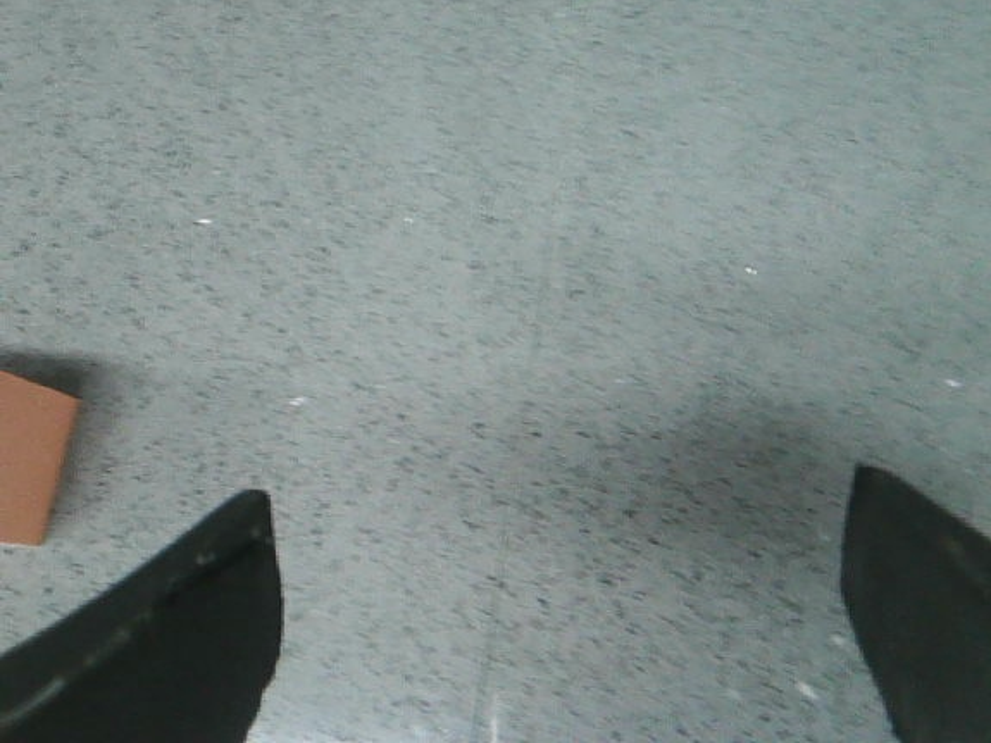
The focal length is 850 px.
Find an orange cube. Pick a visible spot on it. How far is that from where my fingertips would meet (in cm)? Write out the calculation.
Where the fingertips would meet: at (567, 542), depth: about 11.7 cm
Orange cube: at (35, 455), depth: about 32.7 cm
Ahead = object depth - fingertip depth = 32.7 - 11.7 = 21.0 cm
Right of the fingertips: about -19.8 cm
Down from the fingertips: about 2.4 cm
Total distance = sqrt(ahead^2 + right^2 + down^2) = sqrt(21.0^2 + (-19.8)^2 + 2.4^2) = 29.0 cm
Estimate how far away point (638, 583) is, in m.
0.337
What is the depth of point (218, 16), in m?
0.415
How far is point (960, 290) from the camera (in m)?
0.381
